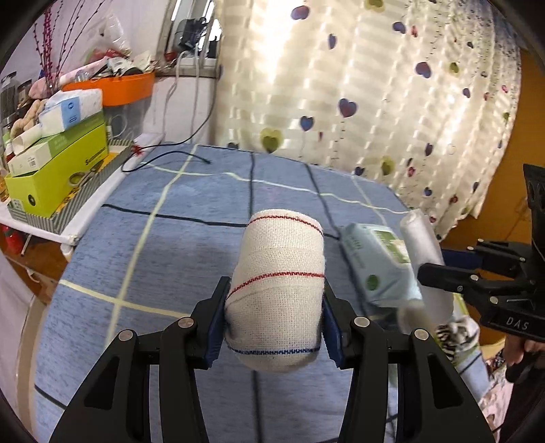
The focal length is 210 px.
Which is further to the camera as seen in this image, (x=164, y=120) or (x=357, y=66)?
(x=164, y=120)

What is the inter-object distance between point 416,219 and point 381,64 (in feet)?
2.044

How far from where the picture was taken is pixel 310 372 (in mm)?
191

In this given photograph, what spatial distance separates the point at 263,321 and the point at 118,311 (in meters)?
0.208

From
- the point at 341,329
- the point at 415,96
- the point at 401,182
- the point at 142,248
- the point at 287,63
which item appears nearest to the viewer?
the point at 341,329

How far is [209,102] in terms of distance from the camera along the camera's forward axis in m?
0.551

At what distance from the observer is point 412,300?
0.226m

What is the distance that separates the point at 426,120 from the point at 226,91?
68.5cm

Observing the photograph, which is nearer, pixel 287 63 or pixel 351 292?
pixel 351 292

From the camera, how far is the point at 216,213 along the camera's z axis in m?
0.343

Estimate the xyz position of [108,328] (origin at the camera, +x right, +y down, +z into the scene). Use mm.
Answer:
(-181, 111, 160)

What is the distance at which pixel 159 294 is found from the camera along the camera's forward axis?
21.5cm

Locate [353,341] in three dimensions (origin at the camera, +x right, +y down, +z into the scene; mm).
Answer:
(33, 45, 70)

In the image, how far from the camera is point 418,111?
51.7cm

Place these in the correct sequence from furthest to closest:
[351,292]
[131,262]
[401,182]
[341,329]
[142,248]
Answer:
[401,182] > [351,292] > [142,248] > [131,262] > [341,329]

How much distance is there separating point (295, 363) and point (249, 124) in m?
0.594

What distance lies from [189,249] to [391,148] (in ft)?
2.504

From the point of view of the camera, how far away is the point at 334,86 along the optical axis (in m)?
0.510

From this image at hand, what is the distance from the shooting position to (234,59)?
1.255 ft

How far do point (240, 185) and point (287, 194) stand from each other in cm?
10.2

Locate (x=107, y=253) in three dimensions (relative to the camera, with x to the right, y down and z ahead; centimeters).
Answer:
(-22.9, 3.5, 22.6)

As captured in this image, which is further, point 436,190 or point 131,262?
point 436,190

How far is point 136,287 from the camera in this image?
210 millimetres
